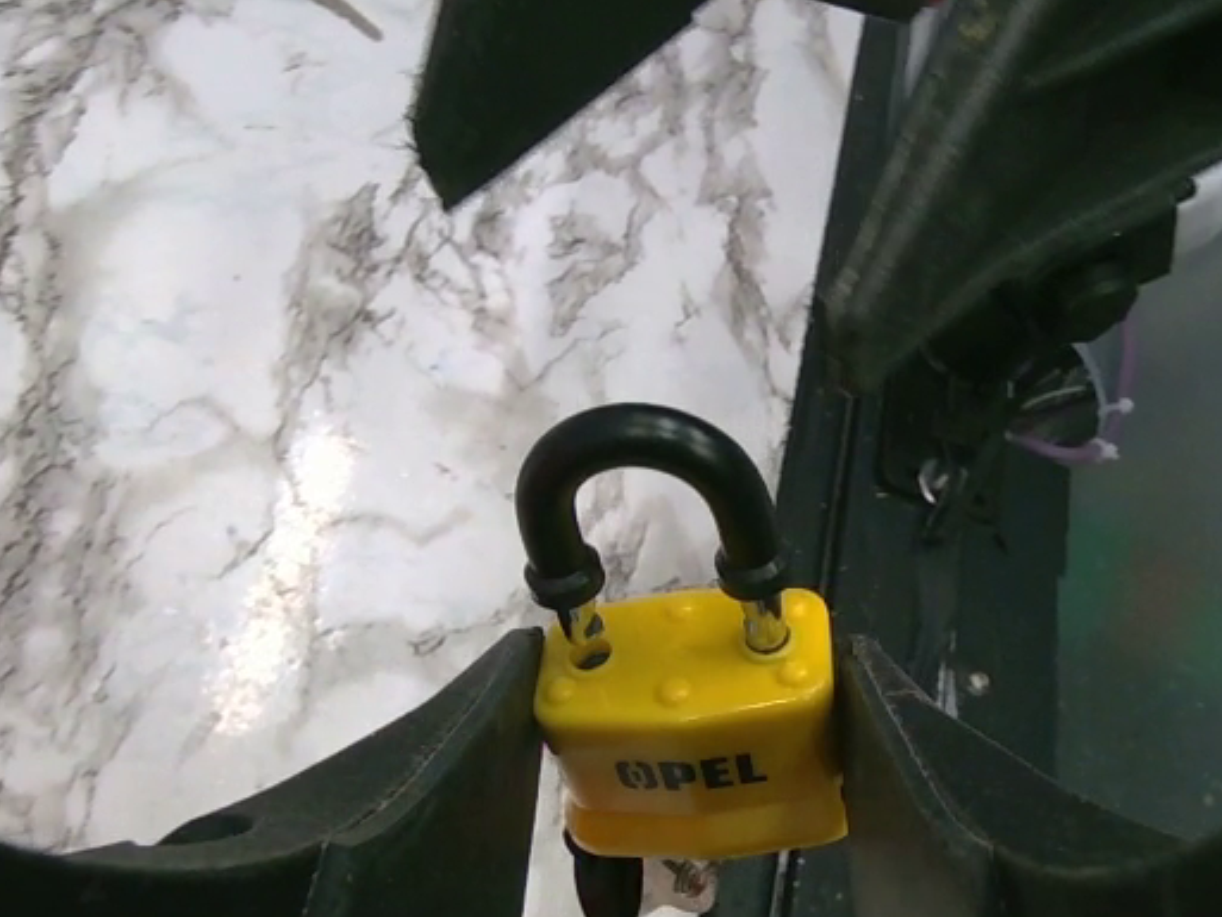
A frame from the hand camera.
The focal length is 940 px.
**What gripper opening do I need for the padlock (mm)?**
41 millimeters

**Checking: how far is the black shackle from my camera right now (mm)?**
109 millimeters

**In three-dimensional space, how far apart are the black shackle seen at (611, 437) and the padlock seen at (684, 703) (mm)?**
40 millimeters

